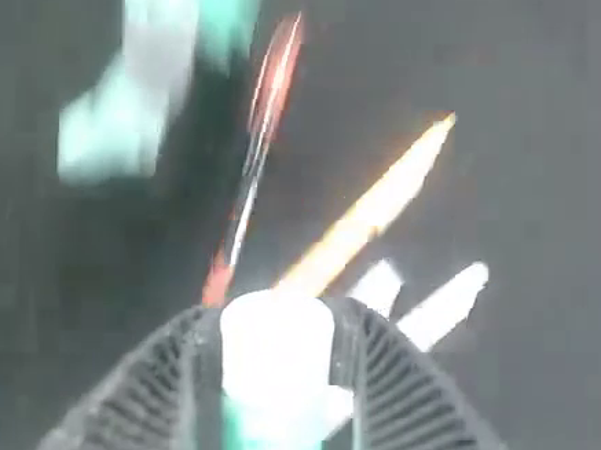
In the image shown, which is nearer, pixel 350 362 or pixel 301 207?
pixel 350 362

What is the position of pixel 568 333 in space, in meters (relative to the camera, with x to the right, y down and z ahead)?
(0.144, 0.058, 0.333)

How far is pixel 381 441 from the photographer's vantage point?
0.305 ft

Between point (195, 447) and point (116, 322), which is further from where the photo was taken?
point (116, 322)

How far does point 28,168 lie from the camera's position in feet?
0.871

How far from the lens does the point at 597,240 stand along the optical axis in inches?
14.05

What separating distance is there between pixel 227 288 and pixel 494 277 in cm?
14.3

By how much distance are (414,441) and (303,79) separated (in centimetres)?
25.3

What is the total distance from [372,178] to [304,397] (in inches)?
8.40

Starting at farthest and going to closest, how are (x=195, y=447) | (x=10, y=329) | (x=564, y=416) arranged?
(x=564, y=416), (x=10, y=329), (x=195, y=447)

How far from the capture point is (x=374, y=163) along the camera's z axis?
1.059 ft

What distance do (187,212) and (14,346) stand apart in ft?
0.289

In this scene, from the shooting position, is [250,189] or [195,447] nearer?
[195,447]

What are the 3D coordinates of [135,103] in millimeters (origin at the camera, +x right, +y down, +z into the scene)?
(-75, -55, 288)

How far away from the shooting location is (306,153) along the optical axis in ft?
1.021

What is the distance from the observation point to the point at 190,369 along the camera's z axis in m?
0.108

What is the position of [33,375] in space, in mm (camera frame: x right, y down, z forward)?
(-104, 58, 245)

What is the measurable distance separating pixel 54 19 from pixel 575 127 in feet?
0.958

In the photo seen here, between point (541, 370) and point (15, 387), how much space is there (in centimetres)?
24.7

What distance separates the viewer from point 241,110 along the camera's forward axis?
0.305m

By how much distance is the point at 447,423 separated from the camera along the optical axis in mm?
95

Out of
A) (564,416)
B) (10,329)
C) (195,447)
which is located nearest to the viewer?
(195,447)

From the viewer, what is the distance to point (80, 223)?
0.266 meters
